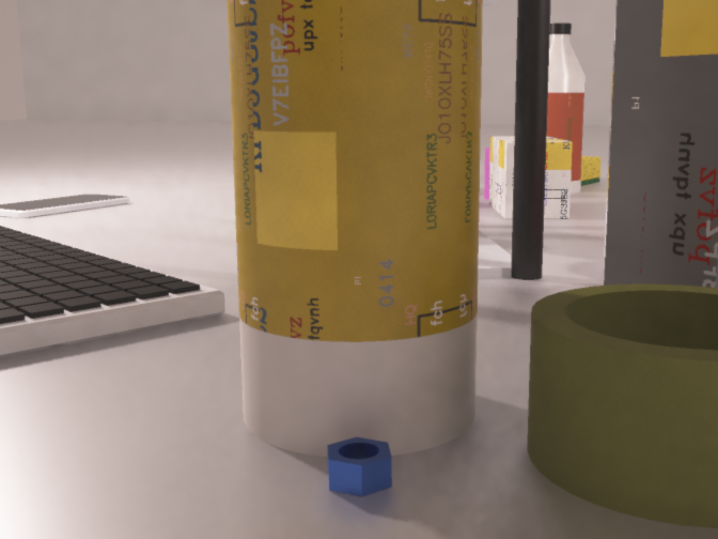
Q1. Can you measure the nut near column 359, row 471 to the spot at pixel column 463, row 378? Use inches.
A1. Looks like 2.4 inches.

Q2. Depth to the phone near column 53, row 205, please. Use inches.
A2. The phone near column 53, row 205 sits about 35.8 inches away.

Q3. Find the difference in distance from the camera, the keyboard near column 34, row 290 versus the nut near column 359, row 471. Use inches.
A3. My estimate is 8.3 inches.

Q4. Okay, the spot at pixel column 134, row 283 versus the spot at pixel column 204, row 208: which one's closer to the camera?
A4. The spot at pixel column 134, row 283 is closer to the camera.

